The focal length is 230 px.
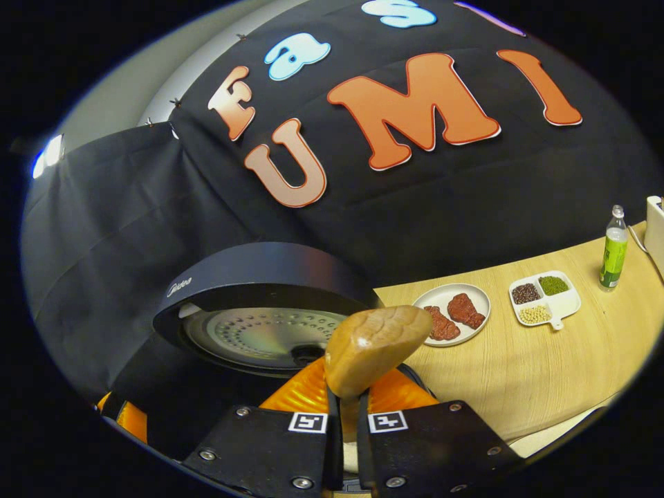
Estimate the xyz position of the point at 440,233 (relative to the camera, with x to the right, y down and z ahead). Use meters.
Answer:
(0.312, -0.053, 0.589)

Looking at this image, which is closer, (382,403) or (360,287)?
(382,403)

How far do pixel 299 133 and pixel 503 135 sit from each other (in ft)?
1.886

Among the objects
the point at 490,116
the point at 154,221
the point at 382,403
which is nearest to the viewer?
the point at 382,403

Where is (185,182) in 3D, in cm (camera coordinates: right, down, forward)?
(-64.0, -32.6, 77.0)

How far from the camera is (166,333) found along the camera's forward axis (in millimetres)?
136

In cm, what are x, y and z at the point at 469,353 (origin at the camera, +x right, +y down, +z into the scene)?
(27.5, 23.9, 33.7)

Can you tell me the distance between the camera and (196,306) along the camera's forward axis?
0.353ft

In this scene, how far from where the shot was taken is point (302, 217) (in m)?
0.789

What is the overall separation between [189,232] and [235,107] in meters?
0.619

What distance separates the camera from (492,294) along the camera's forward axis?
44.3cm

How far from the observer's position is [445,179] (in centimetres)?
49.8

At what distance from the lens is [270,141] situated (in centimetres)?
65.0

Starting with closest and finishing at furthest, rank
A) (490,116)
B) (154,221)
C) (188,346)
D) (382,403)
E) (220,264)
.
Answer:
(382,403) < (220,264) < (188,346) < (490,116) < (154,221)

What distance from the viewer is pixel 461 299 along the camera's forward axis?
0.476 m

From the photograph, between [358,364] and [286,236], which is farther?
[286,236]

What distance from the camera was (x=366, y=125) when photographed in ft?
1.645

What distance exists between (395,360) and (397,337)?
13mm

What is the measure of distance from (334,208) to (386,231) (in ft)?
0.615

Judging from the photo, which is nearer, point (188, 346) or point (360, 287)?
point (360, 287)

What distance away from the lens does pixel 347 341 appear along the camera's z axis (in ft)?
0.267

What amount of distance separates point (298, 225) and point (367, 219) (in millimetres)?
272

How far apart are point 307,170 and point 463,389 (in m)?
0.761
